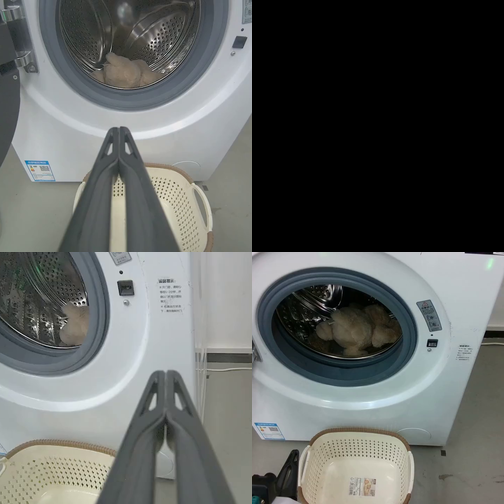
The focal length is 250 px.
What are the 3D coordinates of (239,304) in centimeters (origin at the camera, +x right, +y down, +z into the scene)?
(38.7, -25.4, 79.0)

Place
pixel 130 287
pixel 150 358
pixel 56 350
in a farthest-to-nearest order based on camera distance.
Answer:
1. pixel 56 350
2. pixel 150 358
3. pixel 130 287

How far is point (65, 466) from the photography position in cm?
62.0

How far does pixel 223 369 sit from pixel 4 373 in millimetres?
730

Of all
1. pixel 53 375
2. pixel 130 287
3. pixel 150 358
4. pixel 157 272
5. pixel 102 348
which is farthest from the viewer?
pixel 53 375

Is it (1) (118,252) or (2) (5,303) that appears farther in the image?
(2) (5,303)

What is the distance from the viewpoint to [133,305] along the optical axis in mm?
362

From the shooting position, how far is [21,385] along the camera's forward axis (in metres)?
0.566

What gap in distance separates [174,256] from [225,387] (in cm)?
65.4

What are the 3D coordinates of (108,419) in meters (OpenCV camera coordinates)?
(-0.035, 0.082, 0.511)

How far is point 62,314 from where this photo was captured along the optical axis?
672mm

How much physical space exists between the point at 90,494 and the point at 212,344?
0.650m

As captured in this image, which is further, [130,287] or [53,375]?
[53,375]

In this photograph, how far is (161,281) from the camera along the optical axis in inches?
12.18

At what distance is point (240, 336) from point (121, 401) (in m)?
0.610

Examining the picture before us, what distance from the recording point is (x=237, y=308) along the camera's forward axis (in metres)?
0.800

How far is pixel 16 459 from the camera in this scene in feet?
1.954

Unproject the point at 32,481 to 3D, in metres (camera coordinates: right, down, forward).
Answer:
(-0.225, 0.249, 0.639)

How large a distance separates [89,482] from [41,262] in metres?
0.536

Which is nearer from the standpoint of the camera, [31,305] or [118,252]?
[118,252]

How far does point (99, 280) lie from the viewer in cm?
35.7

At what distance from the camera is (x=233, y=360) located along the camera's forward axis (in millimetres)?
915

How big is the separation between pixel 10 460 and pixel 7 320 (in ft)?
1.025
